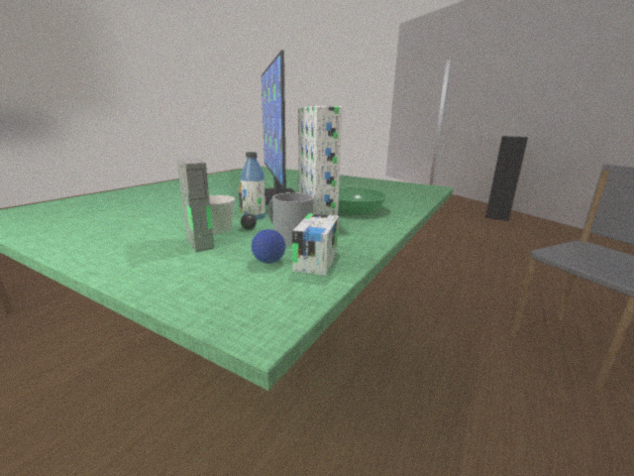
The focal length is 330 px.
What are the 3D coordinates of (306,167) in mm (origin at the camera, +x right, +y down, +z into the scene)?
(-27, -183, 846)

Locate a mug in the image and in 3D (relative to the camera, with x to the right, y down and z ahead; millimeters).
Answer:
(289, 212), at (-59, -54, 706)

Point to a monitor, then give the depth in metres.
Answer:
(275, 125), 0.947 metres

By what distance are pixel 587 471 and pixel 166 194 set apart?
1657 millimetres

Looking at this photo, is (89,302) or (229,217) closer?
(229,217)

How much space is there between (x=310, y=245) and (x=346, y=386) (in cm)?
97.4

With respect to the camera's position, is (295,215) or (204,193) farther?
(295,215)

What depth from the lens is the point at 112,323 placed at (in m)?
1.712

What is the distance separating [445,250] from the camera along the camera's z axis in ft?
9.055

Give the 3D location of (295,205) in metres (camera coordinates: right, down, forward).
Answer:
(-0.046, -0.069, 0.701)

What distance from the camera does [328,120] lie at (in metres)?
0.727

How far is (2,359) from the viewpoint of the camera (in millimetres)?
1451

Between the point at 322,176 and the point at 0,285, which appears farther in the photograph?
the point at 0,285

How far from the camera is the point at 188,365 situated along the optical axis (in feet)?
4.719

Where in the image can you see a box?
[315, 244]

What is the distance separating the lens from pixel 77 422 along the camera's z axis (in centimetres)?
116.2

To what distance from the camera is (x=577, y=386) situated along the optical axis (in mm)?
1368

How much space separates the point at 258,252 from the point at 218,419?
0.888m

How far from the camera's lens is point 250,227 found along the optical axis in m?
0.812

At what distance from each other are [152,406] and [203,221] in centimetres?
95.3
